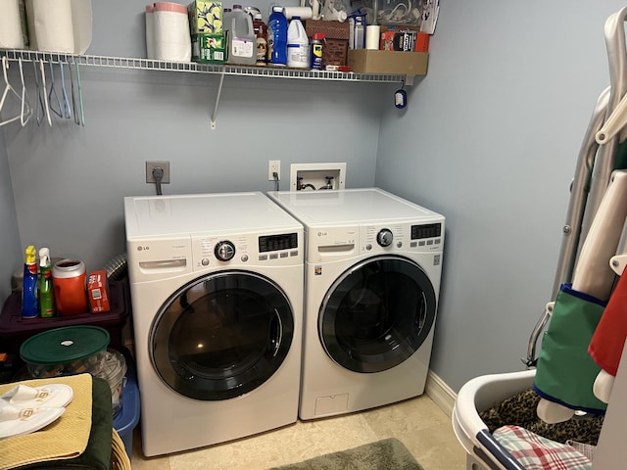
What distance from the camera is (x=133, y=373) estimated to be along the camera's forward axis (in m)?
1.90

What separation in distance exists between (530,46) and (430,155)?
0.66 m

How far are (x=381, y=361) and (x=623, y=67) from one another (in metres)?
1.53

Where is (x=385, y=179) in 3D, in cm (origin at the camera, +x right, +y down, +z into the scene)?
(39, -30, 263)

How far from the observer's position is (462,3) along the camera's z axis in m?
1.98

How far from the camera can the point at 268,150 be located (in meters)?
2.45

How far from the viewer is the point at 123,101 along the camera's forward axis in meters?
2.13

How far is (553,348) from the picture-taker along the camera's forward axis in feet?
2.93

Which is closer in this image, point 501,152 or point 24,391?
point 24,391

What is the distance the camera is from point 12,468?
88 centimetres

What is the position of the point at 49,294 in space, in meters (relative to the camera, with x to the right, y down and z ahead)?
(-0.96, 0.22, 1.78)

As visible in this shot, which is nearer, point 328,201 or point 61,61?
point 61,61

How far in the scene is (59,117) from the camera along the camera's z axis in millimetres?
2068

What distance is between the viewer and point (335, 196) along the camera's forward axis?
238 centimetres

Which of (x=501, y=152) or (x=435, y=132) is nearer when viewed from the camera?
(x=501, y=152)

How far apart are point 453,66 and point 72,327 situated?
5.97 ft

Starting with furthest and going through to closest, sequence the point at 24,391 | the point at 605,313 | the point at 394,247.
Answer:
1. the point at 394,247
2. the point at 24,391
3. the point at 605,313

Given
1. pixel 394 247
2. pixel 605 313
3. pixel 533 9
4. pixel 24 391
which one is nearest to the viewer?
pixel 605 313

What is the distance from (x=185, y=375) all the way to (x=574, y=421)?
1.28 metres

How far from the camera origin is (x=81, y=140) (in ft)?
6.94

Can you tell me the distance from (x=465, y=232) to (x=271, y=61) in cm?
111

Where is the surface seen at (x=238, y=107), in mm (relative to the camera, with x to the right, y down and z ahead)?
(-360, -614, 2338)

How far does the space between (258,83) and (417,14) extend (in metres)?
0.80
